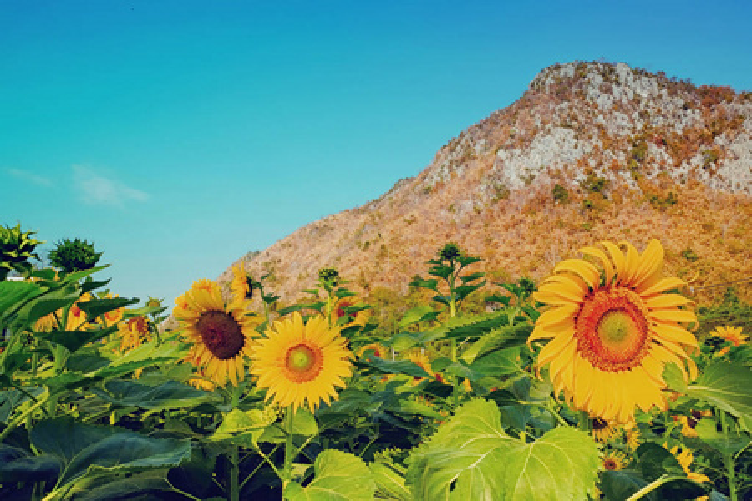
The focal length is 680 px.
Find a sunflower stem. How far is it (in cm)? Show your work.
Position in the image: (288, 445)
Edge pixels: (286, 481), (289, 406)
Apparent span = sqrt((289 - 286)**2 + (481 - 406)**2) = 75 px
Real span ~ 10.7 cm
Depth = focal length * real span / apparent span = 680 * 10.7 / 75 = 97.0 cm
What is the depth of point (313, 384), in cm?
110.1
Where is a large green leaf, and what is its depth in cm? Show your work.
Position in the image: (104, 450)
Edge pixels: (32, 443), (189, 455)
Apparent span = sqrt((189 - 32)**2 + (455 - 443)**2) = 157 px
Real span ~ 17.6 cm
Depth = focal length * real span / apparent span = 680 * 17.6 / 157 = 76.2 cm
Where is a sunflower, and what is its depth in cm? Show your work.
Position in the image: (614, 331)
Edge pixels: (610, 420), (615, 246)
Apparent span = sqrt((615 - 610)**2 + (420 - 246)**2) = 174 px
Real span ~ 20.2 cm
Depth = focal length * real span / apparent span = 680 * 20.2 / 174 = 78.9 cm
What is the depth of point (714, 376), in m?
0.742
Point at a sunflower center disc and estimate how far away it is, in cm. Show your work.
Position in the image: (612, 329)
Edge pixels: (609, 289), (617, 369)
Apparent span = sqrt((617 - 609)**2 + (369 - 289)**2) = 80 px
Real span ~ 9.4 cm
Depth = focal length * real span / apparent span = 680 * 9.4 / 80 = 79.9 cm
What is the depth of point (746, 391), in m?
0.706
